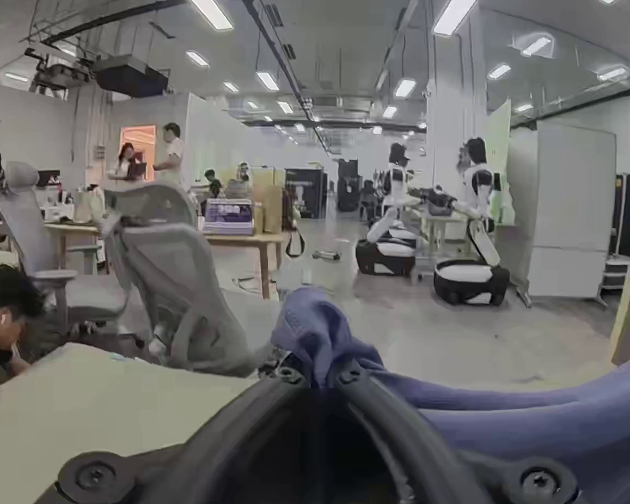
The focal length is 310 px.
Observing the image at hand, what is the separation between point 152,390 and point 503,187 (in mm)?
3620

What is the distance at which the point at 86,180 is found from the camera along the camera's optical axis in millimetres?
5734

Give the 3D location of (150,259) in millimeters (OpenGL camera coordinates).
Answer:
(-419, -25, -723)

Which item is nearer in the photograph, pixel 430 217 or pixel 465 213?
pixel 465 213

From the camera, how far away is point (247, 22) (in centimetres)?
581.3

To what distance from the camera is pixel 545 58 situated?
525.8 cm

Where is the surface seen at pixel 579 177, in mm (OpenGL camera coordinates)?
(2563, 650, -2222)

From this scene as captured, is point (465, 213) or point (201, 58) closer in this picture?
point (465, 213)

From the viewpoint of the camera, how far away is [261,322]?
118.2cm

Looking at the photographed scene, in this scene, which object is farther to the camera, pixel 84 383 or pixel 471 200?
pixel 471 200

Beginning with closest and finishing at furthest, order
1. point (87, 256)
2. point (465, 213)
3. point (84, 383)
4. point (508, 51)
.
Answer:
1. point (84, 383)
2. point (87, 256)
3. point (465, 213)
4. point (508, 51)

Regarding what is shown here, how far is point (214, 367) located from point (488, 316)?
7.711ft

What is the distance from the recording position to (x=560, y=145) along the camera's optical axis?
2.22 m

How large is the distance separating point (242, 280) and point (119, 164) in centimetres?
260.3

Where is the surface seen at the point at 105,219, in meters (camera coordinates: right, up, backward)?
(-0.549, 0.073, -0.694)

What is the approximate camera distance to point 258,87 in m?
7.70

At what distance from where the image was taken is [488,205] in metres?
2.52

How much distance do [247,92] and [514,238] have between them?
7665mm

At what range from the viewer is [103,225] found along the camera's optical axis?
683 mm

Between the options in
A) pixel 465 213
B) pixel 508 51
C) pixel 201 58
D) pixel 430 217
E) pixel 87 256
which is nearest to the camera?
pixel 87 256

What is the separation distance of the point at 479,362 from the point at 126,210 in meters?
2.03

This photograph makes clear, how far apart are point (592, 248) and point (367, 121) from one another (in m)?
6.53

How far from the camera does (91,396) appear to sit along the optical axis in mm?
646
